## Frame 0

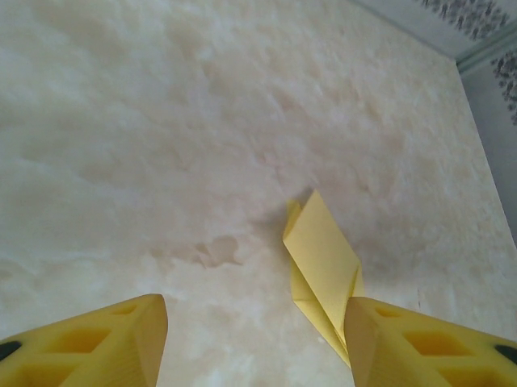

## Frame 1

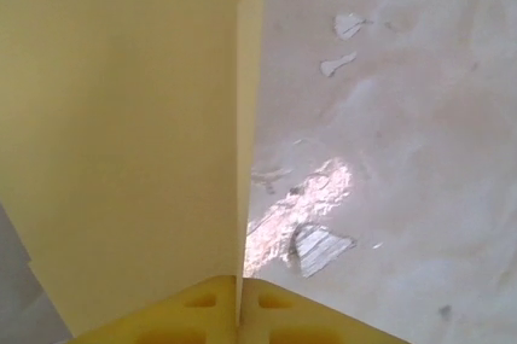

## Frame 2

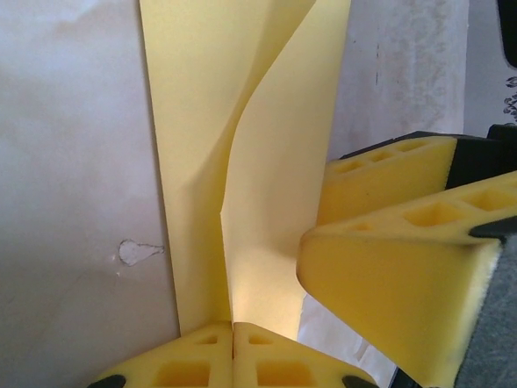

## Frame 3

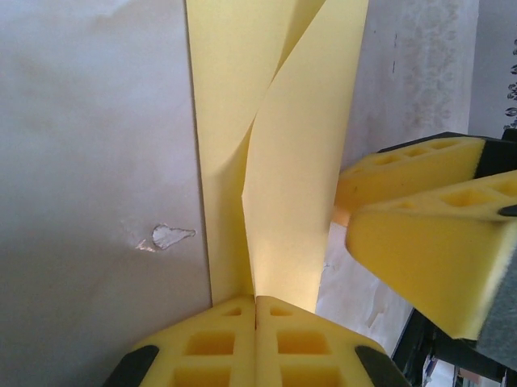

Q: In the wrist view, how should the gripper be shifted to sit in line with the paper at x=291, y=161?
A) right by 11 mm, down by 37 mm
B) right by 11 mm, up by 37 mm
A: B
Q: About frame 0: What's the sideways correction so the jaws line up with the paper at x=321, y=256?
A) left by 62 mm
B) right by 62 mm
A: B
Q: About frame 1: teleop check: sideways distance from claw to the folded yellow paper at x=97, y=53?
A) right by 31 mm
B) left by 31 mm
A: B
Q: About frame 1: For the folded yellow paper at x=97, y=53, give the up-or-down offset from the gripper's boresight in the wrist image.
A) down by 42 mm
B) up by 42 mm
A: B
